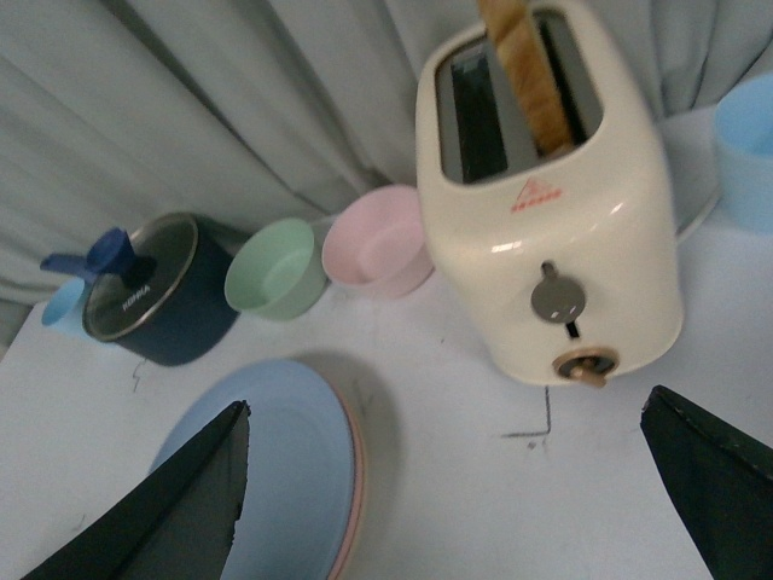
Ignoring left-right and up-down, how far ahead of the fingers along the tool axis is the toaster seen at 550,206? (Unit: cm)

Roughly 14.1 centimeters ahead of the tips.

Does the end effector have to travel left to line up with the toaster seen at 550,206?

no

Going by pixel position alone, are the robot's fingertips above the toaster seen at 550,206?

No.

